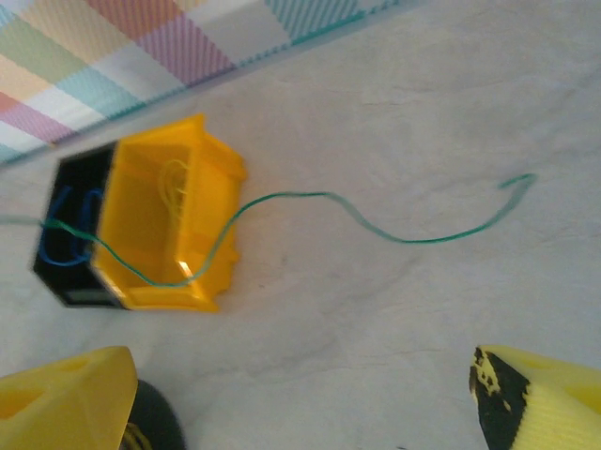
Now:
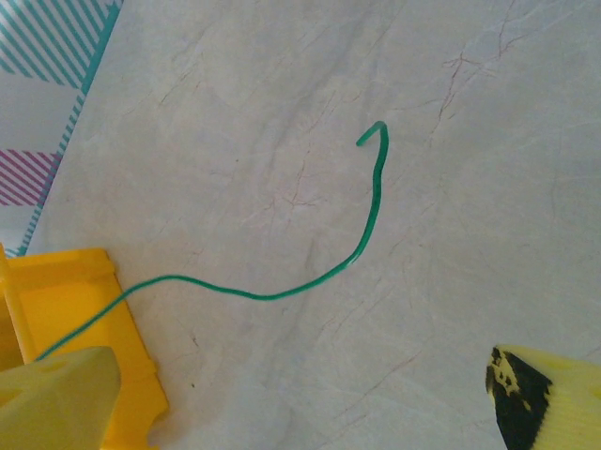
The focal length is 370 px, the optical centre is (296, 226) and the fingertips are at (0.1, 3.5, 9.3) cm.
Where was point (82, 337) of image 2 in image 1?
[211, 209]
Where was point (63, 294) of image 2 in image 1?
[213, 174]
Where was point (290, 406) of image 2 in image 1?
[335, 335]
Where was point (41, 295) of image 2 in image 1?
[205, 166]
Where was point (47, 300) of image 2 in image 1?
[206, 172]
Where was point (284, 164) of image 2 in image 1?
[430, 202]
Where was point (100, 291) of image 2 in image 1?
[229, 185]
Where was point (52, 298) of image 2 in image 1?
[208, 172]
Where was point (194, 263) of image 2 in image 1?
[319, 215]
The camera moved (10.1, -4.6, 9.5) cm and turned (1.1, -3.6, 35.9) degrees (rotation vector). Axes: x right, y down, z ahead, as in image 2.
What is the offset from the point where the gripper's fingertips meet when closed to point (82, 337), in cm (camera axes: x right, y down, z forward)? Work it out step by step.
Match in image 1: (211, 209)
Lens distortion: small
With the camera's turn undone = (211, 209) rotated by (-1.1, 3.6, -35.9) degrees = (242, 261)
Disparity in x = 242 − 82 = 160 px
Pixels from centre = 242 − 296 = -54 px
Depth = (focal length × move right − pixels from centre × move ahead) / disparity = (370 × 10.1 − (-54) × 9.5) / 160 = (3737 − (-513)) / 160 = 4250 / 160 = 26.6 cm
Right of the camera ≈ -15.6 cm
Down from the camera ≈ 8.1 cm
From the fingertips = (right, down, depth) − fingertips = (-15.6, 8.1, 26.6) − (0.1, 3.5, 9.3) = (-15.7, 4.6, 17.3) cm
Is that point where the fingertips would close? no
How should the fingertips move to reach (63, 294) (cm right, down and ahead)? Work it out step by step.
Match in image 1: (213, 174)
Lens distortion: small
With the camera's turn undone = (213, 174) rotated by (-1.1, 3.6, -35.9) degrees = (223, 232)
Disparity in x = 223 − 63 = 160 px
Pixels from centre = 223 − 296 = -73 px
Depth = (focal length × move right − pixels from centre × move ahead) / disparity = (370 × 10.1 − (-73) × 9.5) / 160 = (3737 − (-693.5)) / 160 = 4430.5 / 160 = 27.7 cm
Right of the camera ≈ -17.6 cm
Down from the camera ≈ 5.2 cm
From the fingertips = (right, down, depth) − fingertips = (-17.6, 5.2, 27.7) − (0.1, 3.5, 9.3) = (-17.7, 1.7, 18.4) cm
Is that point where the fingertips would close? no
